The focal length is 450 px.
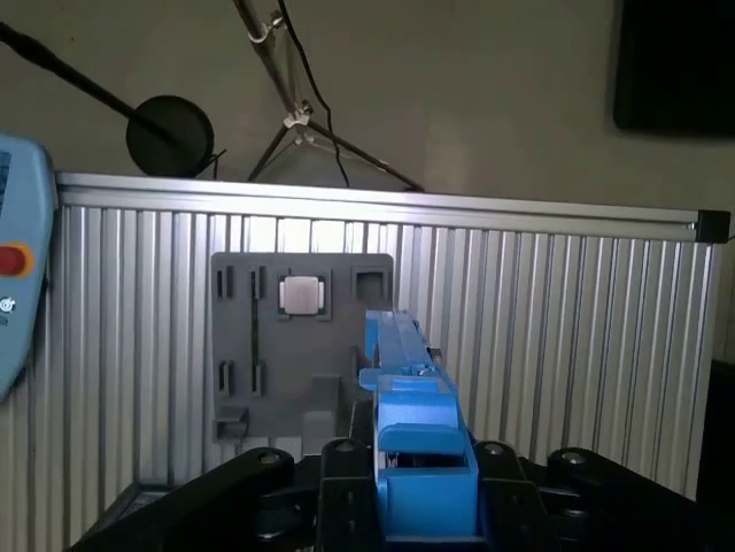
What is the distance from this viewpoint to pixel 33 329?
0.51 m

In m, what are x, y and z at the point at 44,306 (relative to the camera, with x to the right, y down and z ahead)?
(-0.375, 0.032, 0.512)

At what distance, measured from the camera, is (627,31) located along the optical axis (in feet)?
4.36

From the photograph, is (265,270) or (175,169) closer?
(265,270)

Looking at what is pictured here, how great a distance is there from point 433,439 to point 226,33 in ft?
4.85

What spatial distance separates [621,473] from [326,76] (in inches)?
54.48

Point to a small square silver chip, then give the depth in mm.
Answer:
(302,294), 504 mm

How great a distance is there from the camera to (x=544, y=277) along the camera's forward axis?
53.9cm

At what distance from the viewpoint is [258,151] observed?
52.33 inches

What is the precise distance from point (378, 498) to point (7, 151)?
0.55 m

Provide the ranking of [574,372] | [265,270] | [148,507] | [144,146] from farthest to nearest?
[144,146] > [574,372] > [265,270] > [148,507]

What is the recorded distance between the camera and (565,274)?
0.54 m

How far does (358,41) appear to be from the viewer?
1.31 meters

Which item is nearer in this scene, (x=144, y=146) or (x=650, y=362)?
(x=650, y=362)

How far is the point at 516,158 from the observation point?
136.2cm

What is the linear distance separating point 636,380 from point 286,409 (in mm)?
432

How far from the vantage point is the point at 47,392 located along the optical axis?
521mm

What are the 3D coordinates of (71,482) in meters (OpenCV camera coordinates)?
(-0.354, 0.242, 0.529)
